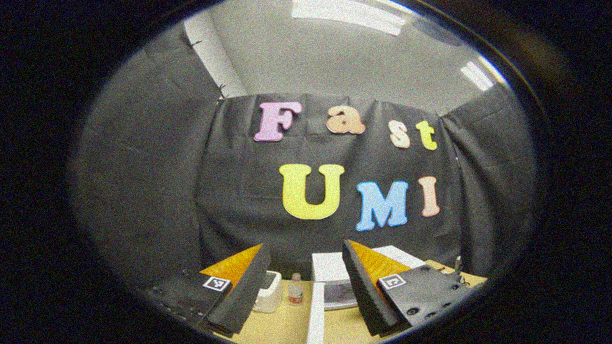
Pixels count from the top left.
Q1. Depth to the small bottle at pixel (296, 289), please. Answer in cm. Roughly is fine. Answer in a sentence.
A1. Seen from the camera, the small bottle at pixel (296, 289) lies at a depth of 42cm.

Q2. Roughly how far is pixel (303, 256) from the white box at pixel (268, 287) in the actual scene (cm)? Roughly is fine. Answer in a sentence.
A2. As the crow flies, pixel (303, 256) to the white box at pixel (268, 287) is 29cm.

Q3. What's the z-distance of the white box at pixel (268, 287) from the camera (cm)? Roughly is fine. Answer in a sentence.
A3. The z-distance from the camera to the white box at pixel (268, 287) is 41cm.

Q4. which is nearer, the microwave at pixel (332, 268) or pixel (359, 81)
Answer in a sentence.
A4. Between the microwave at pixel (332, 268) and pixel (359, 81), the one more in the foreground is the microwave at pixel (332, 268).

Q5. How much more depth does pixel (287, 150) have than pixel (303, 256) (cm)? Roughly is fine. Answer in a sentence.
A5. Depth-wise, pixel (287, 150) exceeds pixel (303, 256) by 19cm.

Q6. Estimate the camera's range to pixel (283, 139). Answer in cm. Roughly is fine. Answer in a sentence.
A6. Pixel (283, 139) sits 89cm from the camera.

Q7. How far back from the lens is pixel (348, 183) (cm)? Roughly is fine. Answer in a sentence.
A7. Pixel (348, 183) sits 83cm from the camera.

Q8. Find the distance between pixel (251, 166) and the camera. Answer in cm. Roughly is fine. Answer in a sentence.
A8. The distance from the camera to pixel (251, 166) is 81cm.

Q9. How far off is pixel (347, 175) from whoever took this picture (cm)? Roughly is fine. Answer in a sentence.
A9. From the lens, pixel (347, 175) is about 84cm away.

